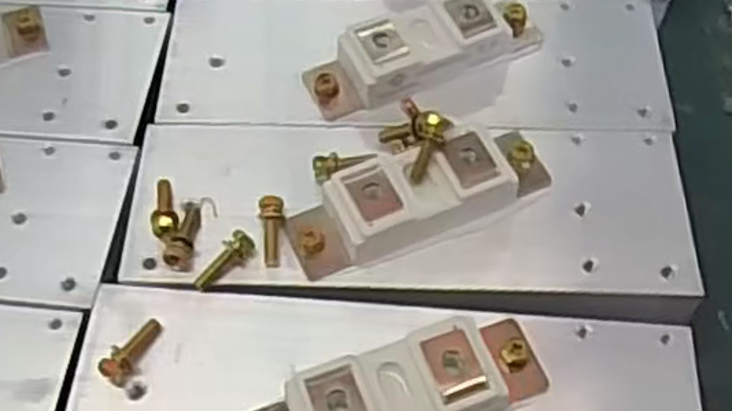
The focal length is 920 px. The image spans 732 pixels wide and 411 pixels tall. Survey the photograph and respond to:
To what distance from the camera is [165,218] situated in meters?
0.302

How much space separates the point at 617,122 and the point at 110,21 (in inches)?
7.84

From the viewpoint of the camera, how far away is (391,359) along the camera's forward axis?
0.269 metres

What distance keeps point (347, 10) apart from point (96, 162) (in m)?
0.116

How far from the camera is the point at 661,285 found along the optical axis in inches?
11.78

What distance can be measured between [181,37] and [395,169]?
0.111 metres

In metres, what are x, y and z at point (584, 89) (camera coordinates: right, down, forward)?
(0.081, -0.043, 0.344)

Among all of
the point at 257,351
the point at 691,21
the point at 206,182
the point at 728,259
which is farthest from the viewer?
the point at 691,21

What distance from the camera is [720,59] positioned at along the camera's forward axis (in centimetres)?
40.7

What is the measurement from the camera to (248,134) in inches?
13.08

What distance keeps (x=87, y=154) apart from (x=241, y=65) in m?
0.068

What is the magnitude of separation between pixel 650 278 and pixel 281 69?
152 mm

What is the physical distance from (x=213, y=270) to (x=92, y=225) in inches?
1.87

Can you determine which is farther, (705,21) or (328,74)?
(705,21)

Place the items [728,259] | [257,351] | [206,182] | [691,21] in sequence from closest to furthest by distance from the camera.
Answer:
1. [257,351]
2. [206,182]
3. [728,259]
4. [691,21]

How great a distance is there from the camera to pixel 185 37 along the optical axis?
0.355m

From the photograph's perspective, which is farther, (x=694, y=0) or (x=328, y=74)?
(x=694, y=0)

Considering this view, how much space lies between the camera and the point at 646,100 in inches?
13.36

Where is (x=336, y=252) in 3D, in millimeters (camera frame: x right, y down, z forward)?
(-10, 16, 304)

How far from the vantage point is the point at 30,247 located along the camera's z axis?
30.6 cm

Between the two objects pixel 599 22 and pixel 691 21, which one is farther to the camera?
pixel 691 21

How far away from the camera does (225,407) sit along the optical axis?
0.274 metres

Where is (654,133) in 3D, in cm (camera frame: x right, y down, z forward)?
(10.2, -2.6, 33.2)
